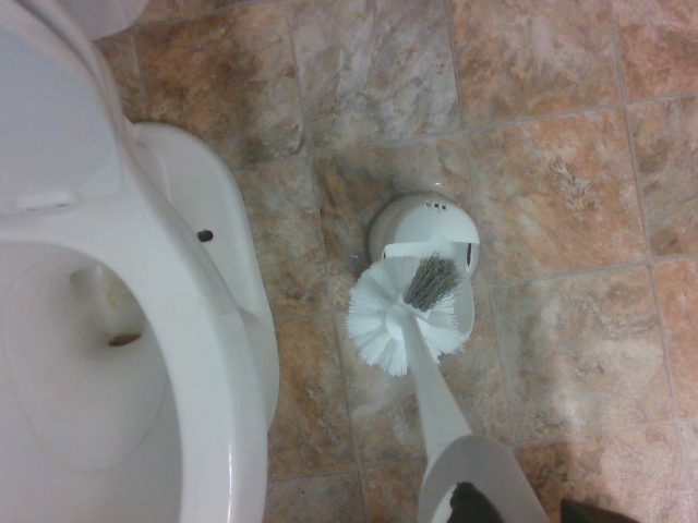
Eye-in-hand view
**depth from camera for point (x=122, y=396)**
0.663 metres.

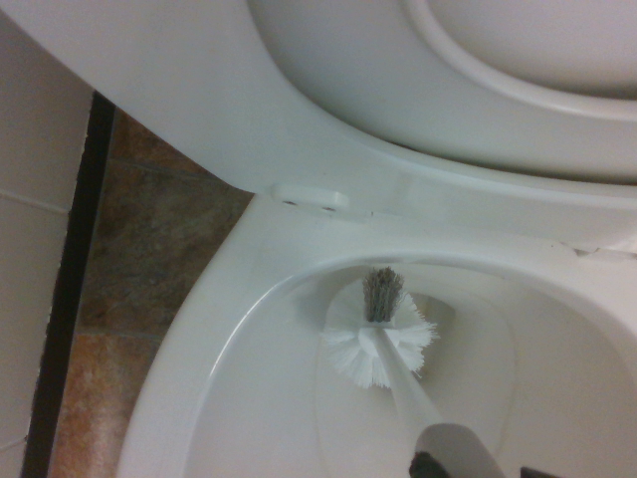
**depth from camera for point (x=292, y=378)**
0.478 metres.

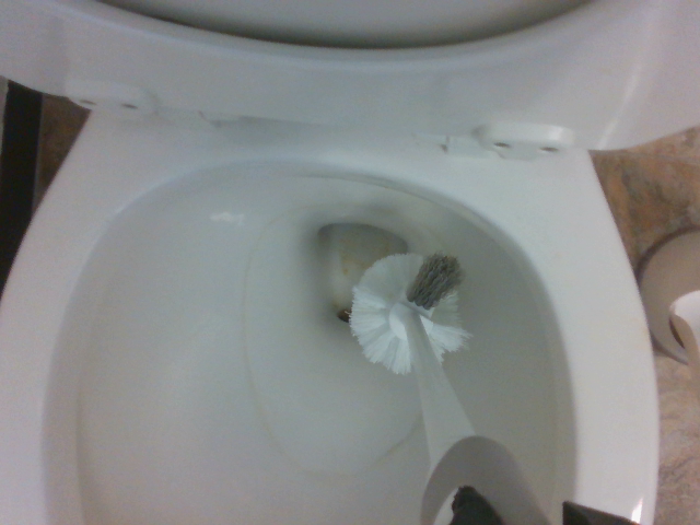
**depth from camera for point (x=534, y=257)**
0.333 metres.

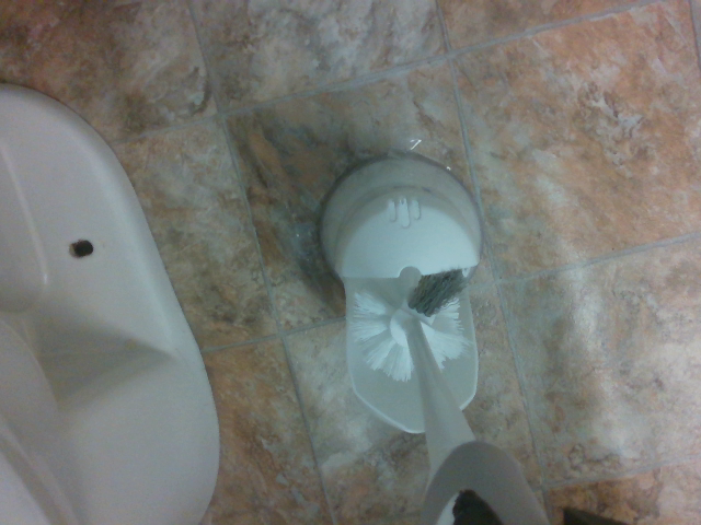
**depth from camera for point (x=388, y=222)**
0.409 metres.

